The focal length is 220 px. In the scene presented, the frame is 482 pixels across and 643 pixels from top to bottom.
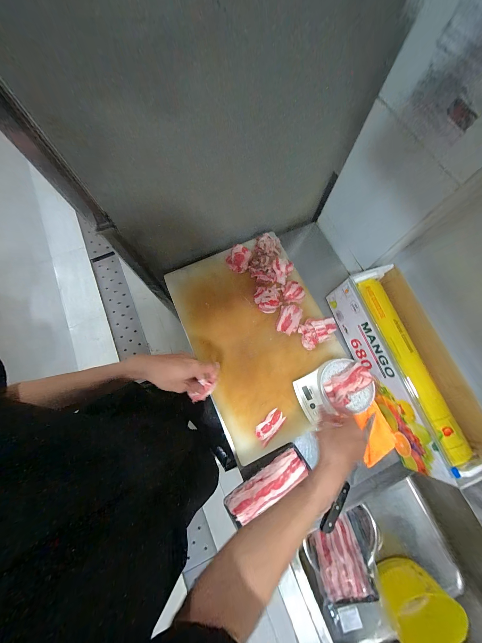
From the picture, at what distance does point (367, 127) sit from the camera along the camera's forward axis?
505mm

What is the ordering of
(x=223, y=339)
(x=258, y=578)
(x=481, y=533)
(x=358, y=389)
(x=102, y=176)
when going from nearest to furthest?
(x=258, y=578)
(x=102, y=176)
(x=358, y=389)
(x=223, y=339)
(x=481, y=533)

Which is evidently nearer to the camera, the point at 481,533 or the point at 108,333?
the point at 481,533

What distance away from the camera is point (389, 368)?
52.8 centimetres

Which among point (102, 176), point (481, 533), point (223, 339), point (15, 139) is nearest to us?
point (15, 139)

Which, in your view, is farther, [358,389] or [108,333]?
[108,333]

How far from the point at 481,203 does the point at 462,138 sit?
0.17m

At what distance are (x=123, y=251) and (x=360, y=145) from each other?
2.239 ft

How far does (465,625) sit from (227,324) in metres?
1.04

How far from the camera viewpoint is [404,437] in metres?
0.55

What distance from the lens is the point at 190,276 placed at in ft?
2.27

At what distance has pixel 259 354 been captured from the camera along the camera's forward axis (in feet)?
2.09

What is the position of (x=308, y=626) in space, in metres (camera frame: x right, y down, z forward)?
(0.211, 0.951, 0.681)

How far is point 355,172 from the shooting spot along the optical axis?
1.893 ft

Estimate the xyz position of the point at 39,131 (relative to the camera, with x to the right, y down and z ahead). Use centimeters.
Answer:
(-30.0, -28.4, 32.6)

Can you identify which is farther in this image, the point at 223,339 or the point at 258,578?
the point at 223,339

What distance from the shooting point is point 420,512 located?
2.564 feet

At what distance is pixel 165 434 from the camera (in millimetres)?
552

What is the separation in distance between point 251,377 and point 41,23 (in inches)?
24.69

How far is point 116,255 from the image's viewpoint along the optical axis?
1624 mm

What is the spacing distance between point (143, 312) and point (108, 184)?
1.33 metres

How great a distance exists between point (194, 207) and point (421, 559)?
1.42m

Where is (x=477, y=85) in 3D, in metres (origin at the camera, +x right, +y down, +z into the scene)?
(0.353, -0.352, 0.326)
